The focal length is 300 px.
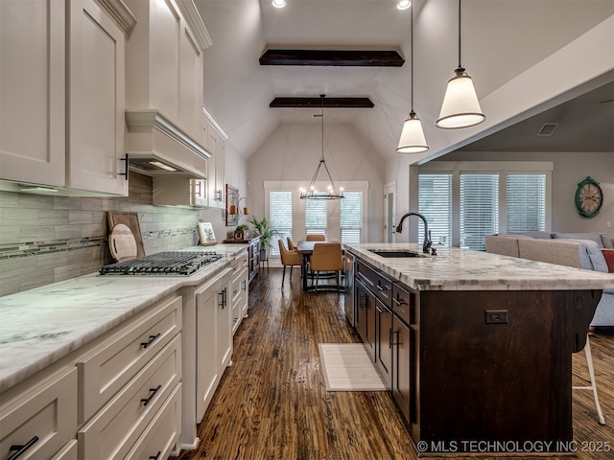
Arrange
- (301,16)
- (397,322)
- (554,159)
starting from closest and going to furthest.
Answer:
(397,322) → (301,16) → (554,159)

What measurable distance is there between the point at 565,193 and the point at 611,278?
686 cm

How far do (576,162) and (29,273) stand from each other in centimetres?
913

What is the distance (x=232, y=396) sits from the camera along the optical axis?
84.0 inches

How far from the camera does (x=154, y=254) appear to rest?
2.45 meters

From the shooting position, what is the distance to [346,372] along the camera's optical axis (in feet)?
8.13

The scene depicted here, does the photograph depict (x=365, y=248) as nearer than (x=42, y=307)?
No

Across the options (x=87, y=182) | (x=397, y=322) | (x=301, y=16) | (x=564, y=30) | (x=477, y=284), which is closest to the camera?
(x=87, y=182)

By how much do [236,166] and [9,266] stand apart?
5.47 m

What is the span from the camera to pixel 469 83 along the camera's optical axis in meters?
2.08

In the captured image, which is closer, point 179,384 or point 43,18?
point 43,18

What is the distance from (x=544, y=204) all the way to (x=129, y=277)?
26.6 feet

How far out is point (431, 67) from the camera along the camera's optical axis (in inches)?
153

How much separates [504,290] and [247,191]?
6902 millimetres

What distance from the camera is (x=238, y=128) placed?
18.4 ft

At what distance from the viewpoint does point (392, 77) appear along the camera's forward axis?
4.83 m

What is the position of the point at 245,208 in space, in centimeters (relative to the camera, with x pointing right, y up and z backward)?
(-147, 51, -725)

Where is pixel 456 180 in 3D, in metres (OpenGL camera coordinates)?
(3.30, 1.09, -6.75)

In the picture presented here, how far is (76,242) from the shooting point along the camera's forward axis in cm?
166

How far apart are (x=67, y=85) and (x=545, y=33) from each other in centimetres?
336

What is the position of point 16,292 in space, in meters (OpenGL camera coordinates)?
(-1.23, -0.27, -1.29)

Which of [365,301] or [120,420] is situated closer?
[120,420]

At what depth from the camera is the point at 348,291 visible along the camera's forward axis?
3686 mm
